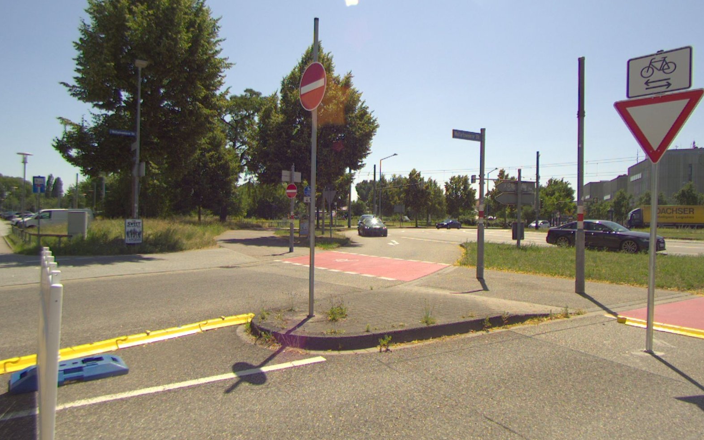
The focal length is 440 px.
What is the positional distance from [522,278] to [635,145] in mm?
5421

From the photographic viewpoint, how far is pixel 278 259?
47.6 feet

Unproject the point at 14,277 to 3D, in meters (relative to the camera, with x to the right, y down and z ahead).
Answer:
(-4.97, 0.82, 6.24)

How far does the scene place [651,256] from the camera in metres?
14.6

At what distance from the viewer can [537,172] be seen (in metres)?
52.3

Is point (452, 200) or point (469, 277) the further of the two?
point (452, 200)

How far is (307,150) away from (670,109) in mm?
20719

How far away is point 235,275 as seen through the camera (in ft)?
33.1

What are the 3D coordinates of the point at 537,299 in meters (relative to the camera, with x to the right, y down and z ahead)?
(3.22, 1.32, 7.92)

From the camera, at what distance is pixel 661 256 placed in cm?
1410

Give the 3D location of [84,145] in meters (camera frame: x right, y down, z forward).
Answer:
(-11.10, -2.95, 17.68)

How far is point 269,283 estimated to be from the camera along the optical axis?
885 cm

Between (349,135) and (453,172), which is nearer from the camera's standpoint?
(349,135)

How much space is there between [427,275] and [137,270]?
726 centimetres

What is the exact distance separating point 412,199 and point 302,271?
62262mm

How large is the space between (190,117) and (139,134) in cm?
223

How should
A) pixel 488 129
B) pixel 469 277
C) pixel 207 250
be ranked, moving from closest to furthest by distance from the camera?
pixel 469 277, pixel 488 129, pixel 207 250

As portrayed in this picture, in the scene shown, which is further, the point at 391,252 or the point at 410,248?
the point at 410,248

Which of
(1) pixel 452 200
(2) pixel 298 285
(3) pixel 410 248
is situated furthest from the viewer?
(1) pixel 452 200

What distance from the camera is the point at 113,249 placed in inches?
612

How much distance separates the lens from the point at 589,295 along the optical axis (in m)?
8.53

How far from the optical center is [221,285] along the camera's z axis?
860 centimetres

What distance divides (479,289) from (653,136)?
4.48 metres
